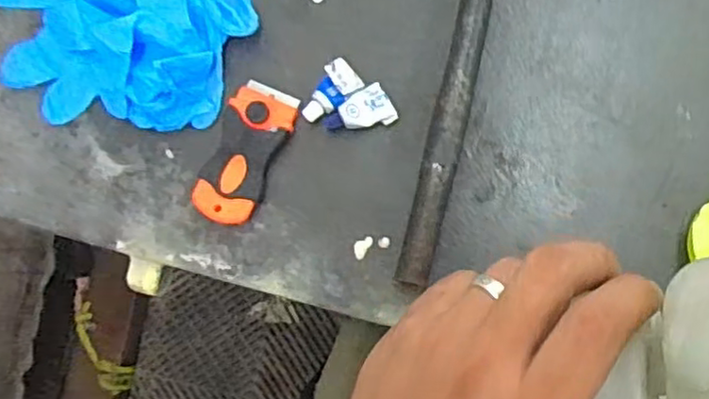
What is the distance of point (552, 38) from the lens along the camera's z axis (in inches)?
17.34

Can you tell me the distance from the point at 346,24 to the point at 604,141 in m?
0.19

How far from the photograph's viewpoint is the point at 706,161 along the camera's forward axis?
40.1 cm

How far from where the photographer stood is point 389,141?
1.464 ft

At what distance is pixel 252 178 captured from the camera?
0.46 m

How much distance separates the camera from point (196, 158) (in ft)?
1.55

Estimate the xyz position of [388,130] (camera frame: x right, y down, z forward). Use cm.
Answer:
(2.5, -4.5, 44.7)

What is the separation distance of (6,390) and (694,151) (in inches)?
46.67

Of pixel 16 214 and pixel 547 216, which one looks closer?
pixel 547 216

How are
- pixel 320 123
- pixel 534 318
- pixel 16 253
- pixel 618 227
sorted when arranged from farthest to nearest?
pixel 16 253
pixel 320 123
pixel 618 227
pixel 534 318

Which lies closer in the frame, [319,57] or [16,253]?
[319,57]

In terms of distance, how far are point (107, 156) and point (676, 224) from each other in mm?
387

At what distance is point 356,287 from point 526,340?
22.7cm

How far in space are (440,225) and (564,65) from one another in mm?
137

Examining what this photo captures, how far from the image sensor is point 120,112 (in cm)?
48.6

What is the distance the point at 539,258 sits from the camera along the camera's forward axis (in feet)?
0.75

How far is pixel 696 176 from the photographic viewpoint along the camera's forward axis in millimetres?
401

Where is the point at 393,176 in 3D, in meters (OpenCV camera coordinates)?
(0.028, -0.014, 0.441)

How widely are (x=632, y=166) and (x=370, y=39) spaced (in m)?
0.20

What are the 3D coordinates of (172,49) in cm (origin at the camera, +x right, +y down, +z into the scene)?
(-11.4, -9.5, 45.8)

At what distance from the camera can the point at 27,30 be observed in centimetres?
53.8

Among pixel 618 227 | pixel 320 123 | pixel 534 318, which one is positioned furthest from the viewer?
pixel 320 123

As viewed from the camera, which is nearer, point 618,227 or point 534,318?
point 534,318
